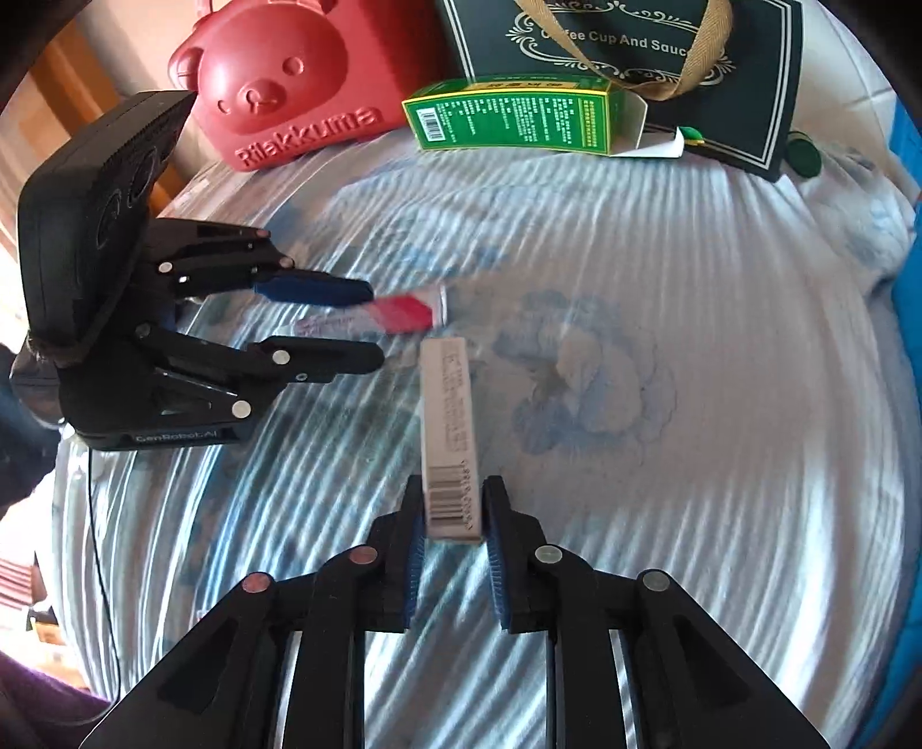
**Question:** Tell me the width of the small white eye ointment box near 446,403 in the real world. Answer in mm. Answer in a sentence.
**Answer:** The estimated width of the small white eye ointment box near 446,403 is 18 mm.

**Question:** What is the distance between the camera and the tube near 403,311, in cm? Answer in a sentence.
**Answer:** From where the picture was taken, the tube near 403,311 is about 16.1 cm away.

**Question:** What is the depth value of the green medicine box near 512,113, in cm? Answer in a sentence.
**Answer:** Looking through the camera, the green medicine box near 512,113 is about 18.8 cm away.

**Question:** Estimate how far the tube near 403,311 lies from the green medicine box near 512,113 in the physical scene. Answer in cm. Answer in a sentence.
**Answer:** The estimated distance from the tube near 403,311 to the green medicine box near 512,113 is 17.2 cm.

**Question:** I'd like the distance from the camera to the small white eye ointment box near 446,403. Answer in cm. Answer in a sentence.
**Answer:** Relative to the camera, the small white eye ointment box near 446,403 sits at a depth of 12.3 cm.

